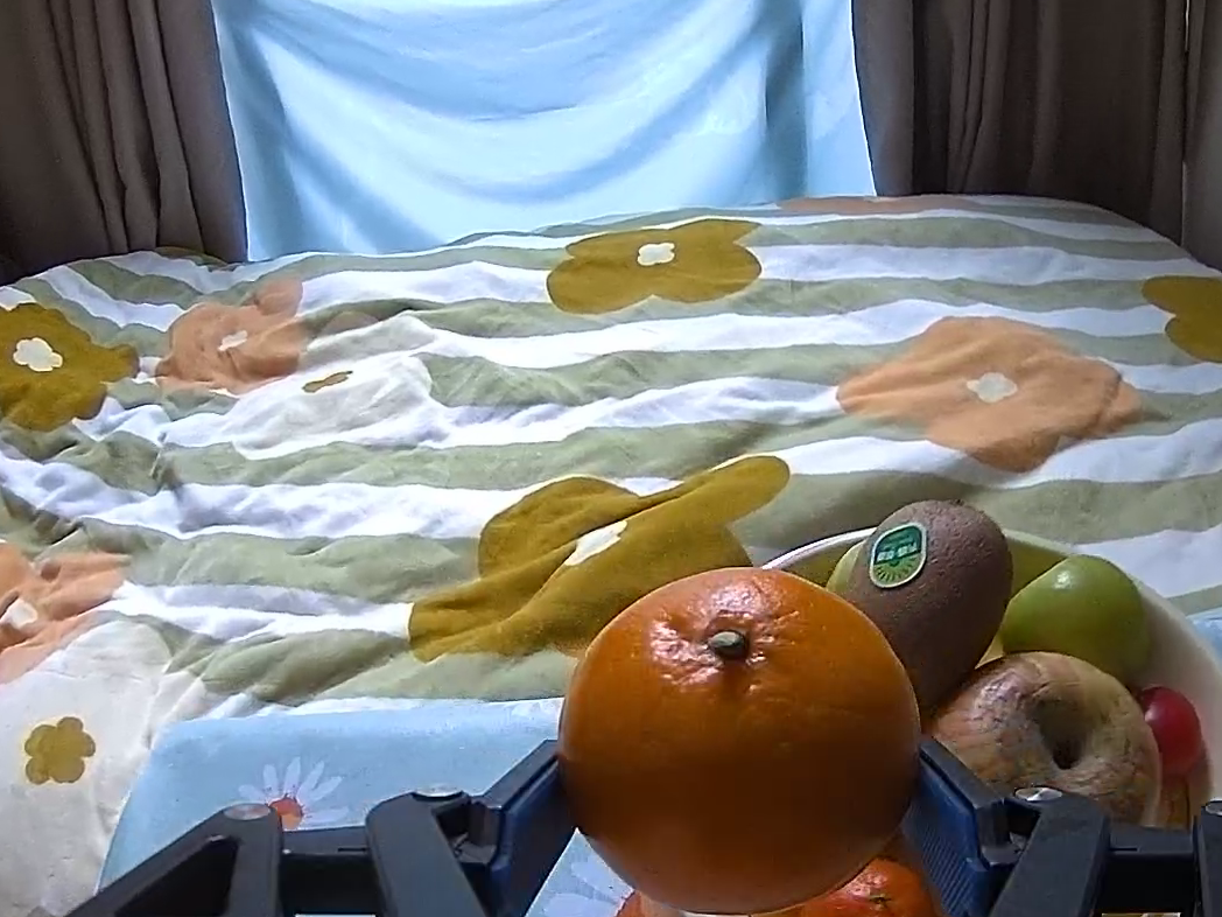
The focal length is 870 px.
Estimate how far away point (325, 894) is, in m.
0.09
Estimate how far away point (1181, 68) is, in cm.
109.9
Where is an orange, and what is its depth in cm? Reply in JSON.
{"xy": [737, 722], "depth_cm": 11.3}
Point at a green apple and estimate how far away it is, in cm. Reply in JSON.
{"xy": [1080, 607], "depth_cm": 26.8}
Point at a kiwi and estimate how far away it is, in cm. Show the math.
Pixel: (931, 575)
Opposite edges: (888, 517), (982, 652)
Span in pixels = √((982 − 888)² + (652 − 517)²) = 165 px
True span ≈ 4.7 cm
Distance = focal length × true span / span in pixels = 870 × 4.7 / 165 = 24.8 cm
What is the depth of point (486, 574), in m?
0.67
